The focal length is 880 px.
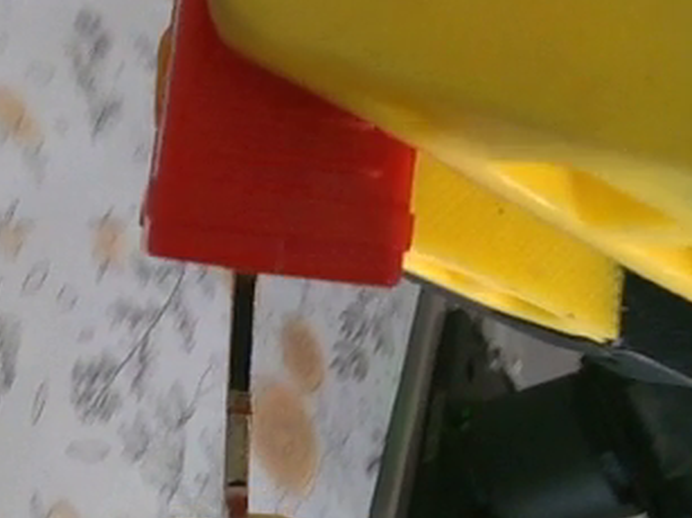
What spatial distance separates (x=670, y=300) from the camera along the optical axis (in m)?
0.115

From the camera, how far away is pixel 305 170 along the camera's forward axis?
66mm

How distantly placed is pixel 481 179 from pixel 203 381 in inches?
8.62

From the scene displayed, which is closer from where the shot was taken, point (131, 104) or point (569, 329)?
point (569, 329)

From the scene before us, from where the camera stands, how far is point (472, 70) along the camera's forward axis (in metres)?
0.050

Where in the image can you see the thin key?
[233,399]

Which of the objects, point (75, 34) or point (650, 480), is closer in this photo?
point (75, 34)

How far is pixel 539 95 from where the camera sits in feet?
0.159

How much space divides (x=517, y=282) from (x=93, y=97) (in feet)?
0.672

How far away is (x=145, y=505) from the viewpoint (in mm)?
227

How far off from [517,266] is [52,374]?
14.5cm

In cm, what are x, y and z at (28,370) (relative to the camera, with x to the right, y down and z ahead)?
(-7.8, 2.8, 20.9)

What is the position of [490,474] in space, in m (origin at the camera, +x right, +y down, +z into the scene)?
(0.058, 0.089, 0.376)

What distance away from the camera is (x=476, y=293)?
118 mm

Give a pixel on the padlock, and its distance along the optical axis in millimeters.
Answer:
(280,172), 66 millimeters

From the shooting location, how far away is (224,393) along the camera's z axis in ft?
0.909

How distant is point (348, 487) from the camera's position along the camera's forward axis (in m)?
0.322

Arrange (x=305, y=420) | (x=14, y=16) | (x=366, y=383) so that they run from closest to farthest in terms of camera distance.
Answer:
(x=14, y=16) < (x=305, y=420) < (x=366, y=383)
